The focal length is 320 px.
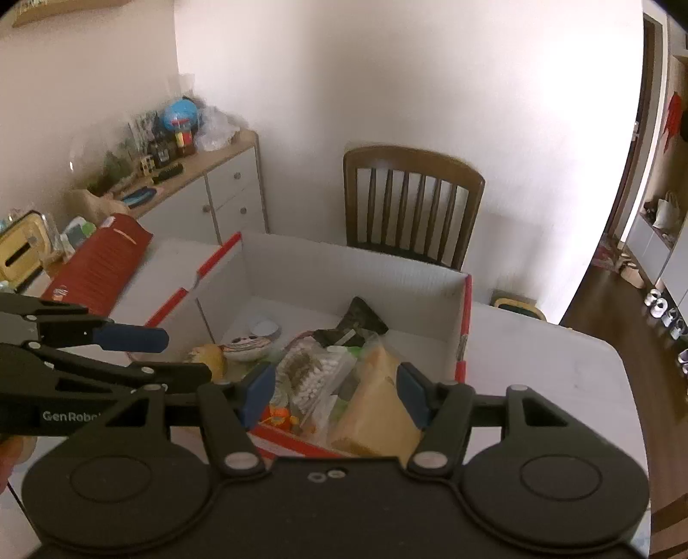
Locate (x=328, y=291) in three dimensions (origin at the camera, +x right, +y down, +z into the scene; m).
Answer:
(-0.009, -0.003, 0.389)

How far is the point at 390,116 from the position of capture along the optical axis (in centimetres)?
86.9

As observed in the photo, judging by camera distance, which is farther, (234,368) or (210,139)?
(210,139)

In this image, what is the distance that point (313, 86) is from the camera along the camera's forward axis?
0.872 meters

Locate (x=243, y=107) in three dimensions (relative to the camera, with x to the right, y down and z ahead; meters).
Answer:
(-0.336, -0.670, 0.978)

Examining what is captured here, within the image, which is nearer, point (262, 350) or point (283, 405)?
point (283, 405)

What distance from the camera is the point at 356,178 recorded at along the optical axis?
99.6 cm

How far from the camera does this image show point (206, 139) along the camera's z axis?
94.4cm

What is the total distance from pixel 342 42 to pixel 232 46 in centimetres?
40.2

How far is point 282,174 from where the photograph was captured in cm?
111.8

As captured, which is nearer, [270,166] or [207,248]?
[207,248]

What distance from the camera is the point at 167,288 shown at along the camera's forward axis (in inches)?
18.30

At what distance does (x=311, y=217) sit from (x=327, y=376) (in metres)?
0.998

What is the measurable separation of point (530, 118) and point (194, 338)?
0.998 metres

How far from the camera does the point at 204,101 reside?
0.993 metres

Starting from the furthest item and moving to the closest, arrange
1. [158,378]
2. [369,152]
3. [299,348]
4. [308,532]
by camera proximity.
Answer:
[369,152]
[299,348]
[158,378]
[308,532]

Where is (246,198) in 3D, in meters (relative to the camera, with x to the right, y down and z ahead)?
(-0.319, -0.337, 1.069)

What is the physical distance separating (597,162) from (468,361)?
89.0cm

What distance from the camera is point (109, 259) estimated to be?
1.510 feet

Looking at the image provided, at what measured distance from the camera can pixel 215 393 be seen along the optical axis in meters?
0.086

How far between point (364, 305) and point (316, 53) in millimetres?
872

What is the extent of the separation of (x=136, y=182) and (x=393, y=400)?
94.3 cm

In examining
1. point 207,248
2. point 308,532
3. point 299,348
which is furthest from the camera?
point 207,248
